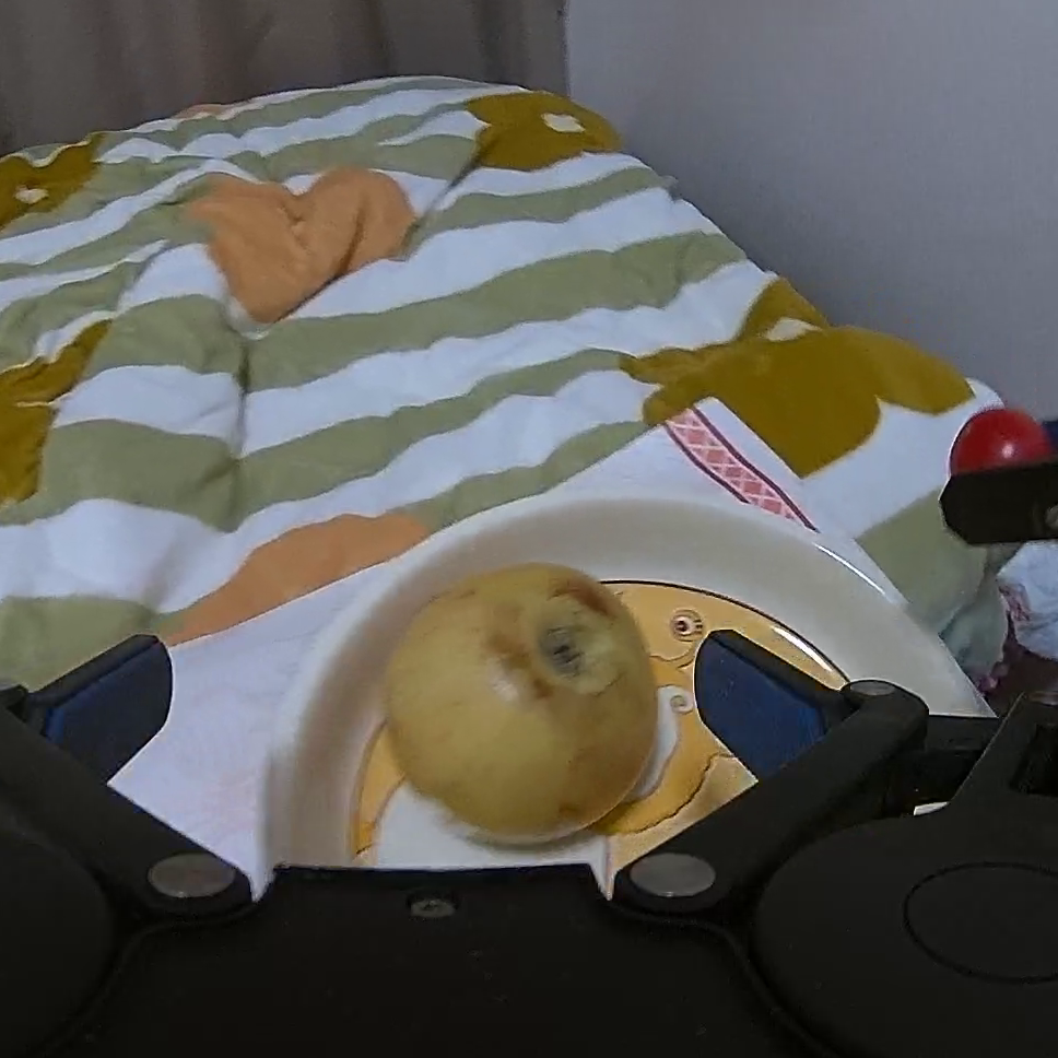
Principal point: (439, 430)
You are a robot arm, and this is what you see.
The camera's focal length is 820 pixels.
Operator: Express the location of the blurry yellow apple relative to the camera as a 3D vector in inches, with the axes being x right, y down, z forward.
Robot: 0.8, 2.4, 6.8
